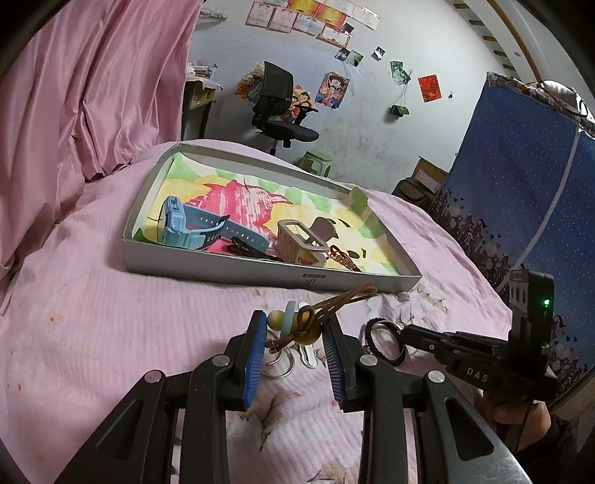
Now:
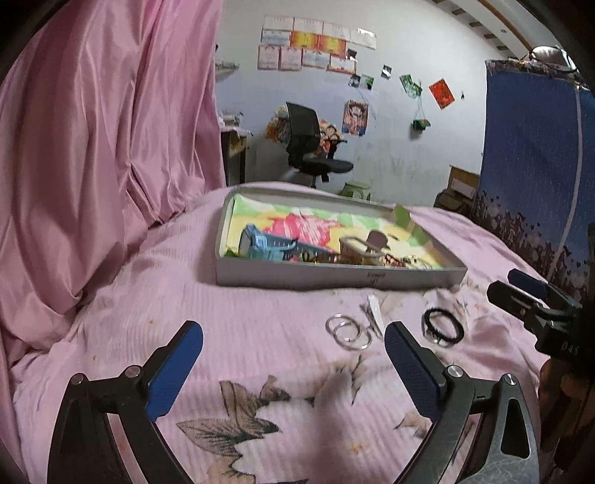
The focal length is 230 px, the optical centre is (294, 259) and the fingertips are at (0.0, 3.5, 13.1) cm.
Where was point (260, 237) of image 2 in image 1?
[178, 215]
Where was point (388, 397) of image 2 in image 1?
[304, 443]
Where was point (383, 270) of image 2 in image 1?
[323, 271]
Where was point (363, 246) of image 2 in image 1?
[304, 234]
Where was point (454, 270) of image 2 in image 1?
[405, 277]
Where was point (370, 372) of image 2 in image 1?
[285, 418]
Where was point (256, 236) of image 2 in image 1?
[173, 214]
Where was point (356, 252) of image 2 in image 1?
[294, 242]
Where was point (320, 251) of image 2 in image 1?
[253, 234]
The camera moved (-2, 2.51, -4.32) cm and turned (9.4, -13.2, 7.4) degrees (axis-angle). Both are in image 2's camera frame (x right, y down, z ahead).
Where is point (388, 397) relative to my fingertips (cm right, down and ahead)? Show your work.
Same point in image 1: (304, 443)
Lens distortion: too large to triangulate
Depth ≈ 11.4 cm
Right of the camera ≈ 5.8 cm
Down from the camera ≈ 8.5 cm
Offset = (right, down, depth) - fingertips = (5.8, 8.5, 11.4) - (0.0, 3.5, 13.1) = (5.8, 5.0, -1.7) cm
Between the fingers? no
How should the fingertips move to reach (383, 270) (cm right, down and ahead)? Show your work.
Same point in image 1: (323, 271)
Lens distortion: small
With the camera's turn undone = (323, 271) rotated by (-9.4, 13.2, -7.4) degrees = (385, 304)
Disparity in y = 304 - 270 = 34 px
Pixels from centre = 304 - 259 = 45 px
Depth = (focal length * move down - pixels from centre * move ahead) / disparity = (230 * 2.51 - 45 * (-4.32)) / 34 = (577.3 - (-194.4)) / 34 = 771.7 / 34 = 22.7 cm
Right of the camera ≈ 9.3 cm
Down from the camera ≈ 1.2 cm
Offset = (right, down, depth) - fingertips = (9.3, 1.2, 22.7) - (0.0, 3.5, 13.1) = (9.3, -2.3, 9.6) cm
Between the fingers? no
